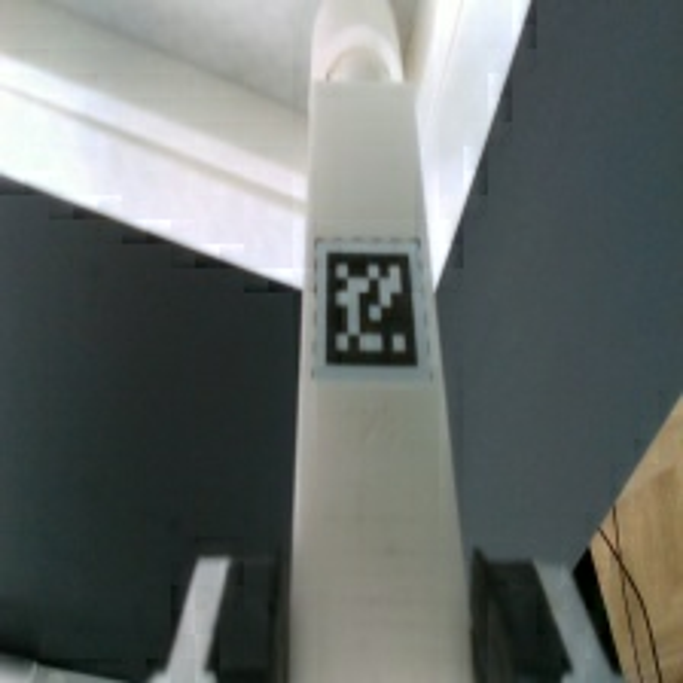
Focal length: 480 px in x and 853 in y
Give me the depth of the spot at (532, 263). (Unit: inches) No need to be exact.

9 inches

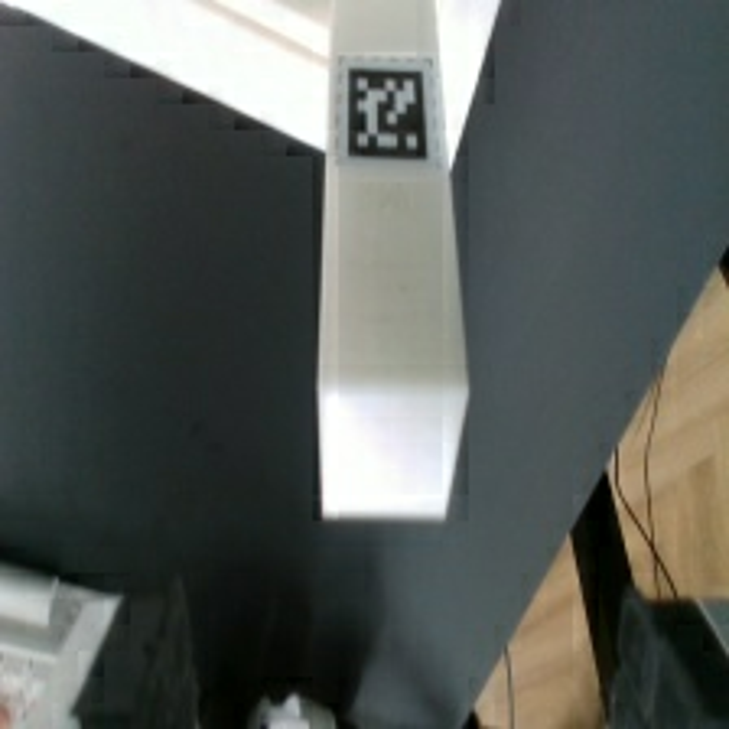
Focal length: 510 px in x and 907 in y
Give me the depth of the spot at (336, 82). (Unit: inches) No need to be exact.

5 inches

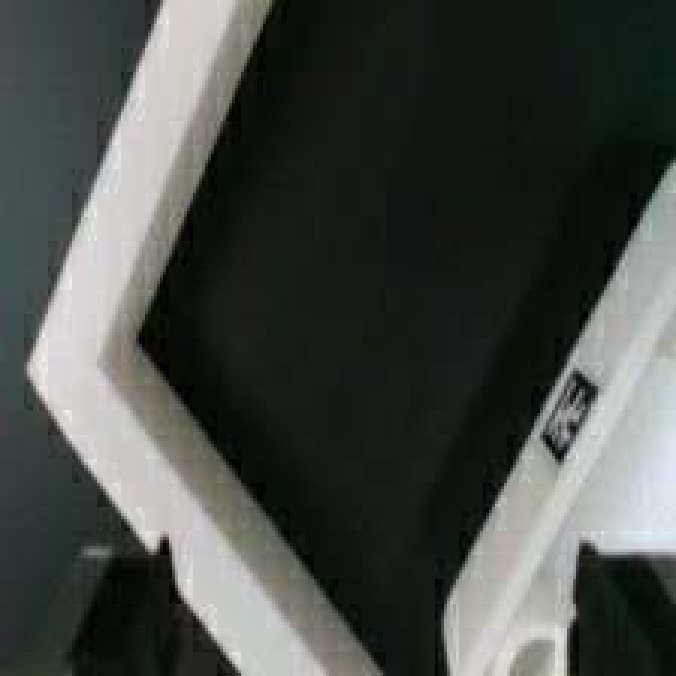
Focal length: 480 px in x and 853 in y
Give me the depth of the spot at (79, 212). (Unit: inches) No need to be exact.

8 inches

